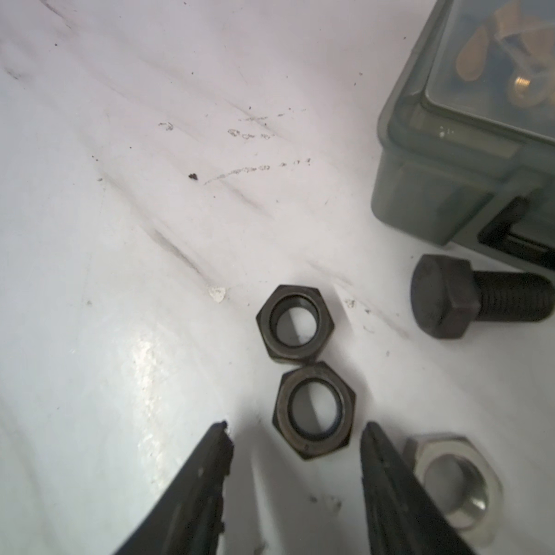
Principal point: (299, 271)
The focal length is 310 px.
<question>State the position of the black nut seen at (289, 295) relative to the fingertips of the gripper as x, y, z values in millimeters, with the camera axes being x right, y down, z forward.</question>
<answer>[0, -40, 10]</answer>
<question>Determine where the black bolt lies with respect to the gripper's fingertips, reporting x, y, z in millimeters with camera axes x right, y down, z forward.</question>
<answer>[50, -41, -4]</answer>
